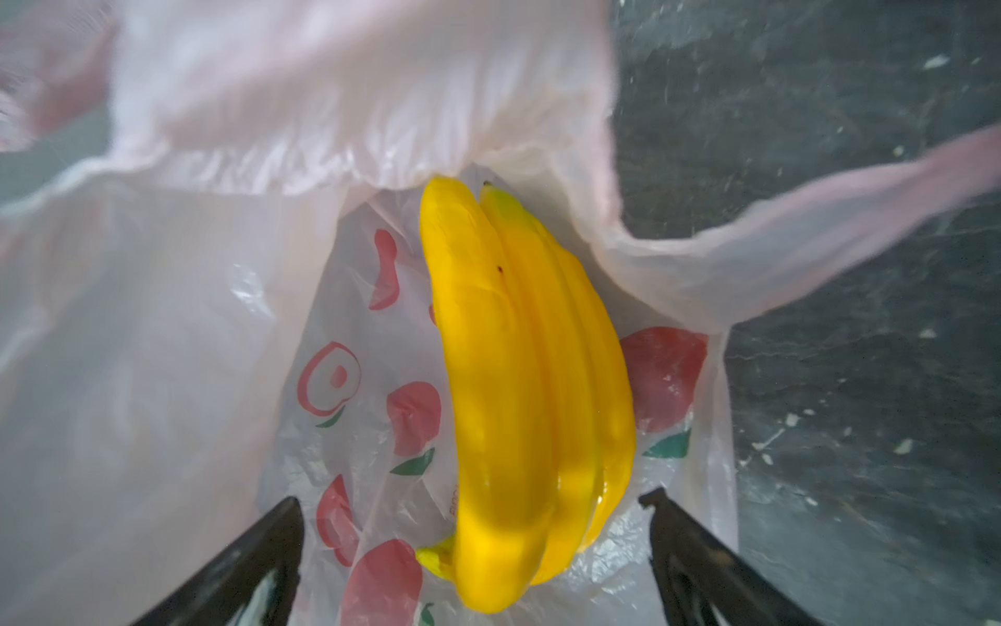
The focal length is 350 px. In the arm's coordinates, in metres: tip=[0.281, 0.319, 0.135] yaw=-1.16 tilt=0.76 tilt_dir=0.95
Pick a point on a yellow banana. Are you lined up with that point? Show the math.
Yellow banana: pixel (491, 355)
Where the gripper would land if it went straight down: (576, 443)
Error right in the image ~ -0.005 m
Error up in the image ~ 0.041 m
Image right, in the arm's axes = (cos(yaw), sin(yaw)) = (cos(-1.16), sin(-1.16)) = (0.399, -0.917)
Image up, in the arm's axes = (-sin(yaw), cos(yaw)) = (0.917, 0.399)
Move = error right * image right + error up * image up = -0.005 * (0.399, -0.917) + 0.041 * (0.917, 0.399) = (0.036, 0.021) m
Target = tip + move = (0.281, 0.319) + (0.036, 0.021) = (0.317, 0.340) m
Distance to move = sqrt(0.036**2 + 0.021**2) = 0.042 m
Lined up (within 0.02 m)? 0.042 >= 0.02, so no
